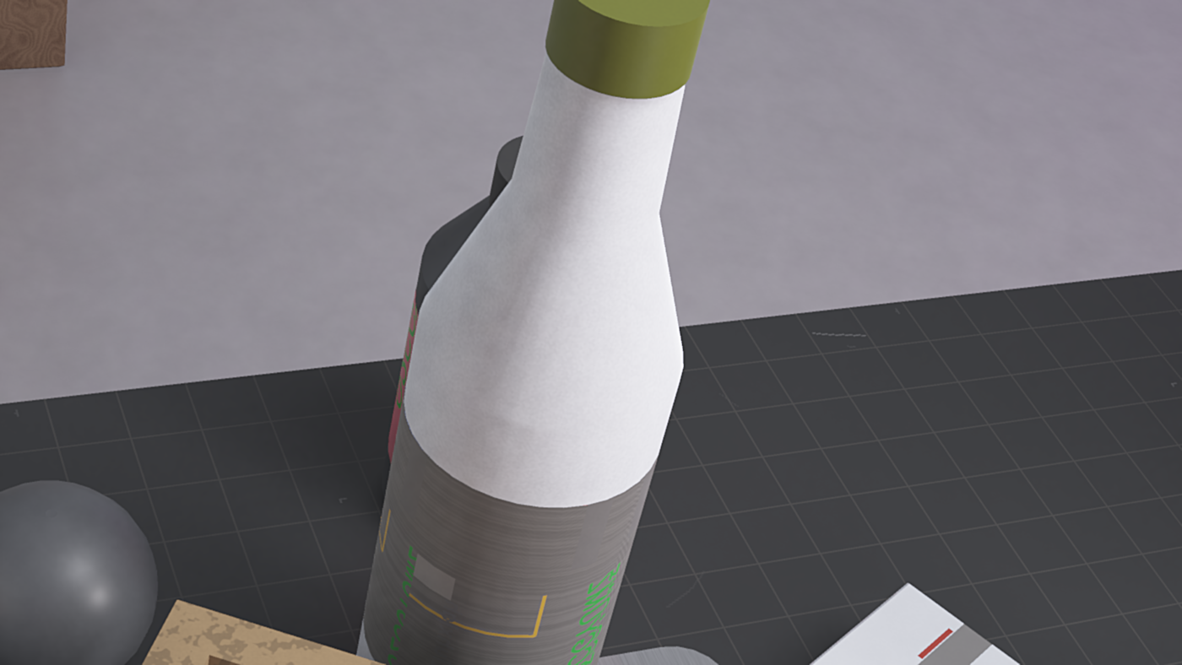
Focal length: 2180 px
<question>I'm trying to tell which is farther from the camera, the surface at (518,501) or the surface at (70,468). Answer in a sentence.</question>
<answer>The surface at (70,468) sits farther back.</answer>
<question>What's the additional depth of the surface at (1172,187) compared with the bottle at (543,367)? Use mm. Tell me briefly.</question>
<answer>1802 millimeters more distance.</answer>
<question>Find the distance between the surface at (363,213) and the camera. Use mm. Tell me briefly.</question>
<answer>Depth: 1970 millimeters.</answer>
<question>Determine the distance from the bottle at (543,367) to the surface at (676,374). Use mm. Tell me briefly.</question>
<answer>Just about 37 millimeters.</answer>
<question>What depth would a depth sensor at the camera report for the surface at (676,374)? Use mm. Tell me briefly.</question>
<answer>About 481 millimeters.</answer>
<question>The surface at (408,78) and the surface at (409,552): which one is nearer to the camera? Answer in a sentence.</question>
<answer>It looks like the surface at (409,552) is nearer.</answer>
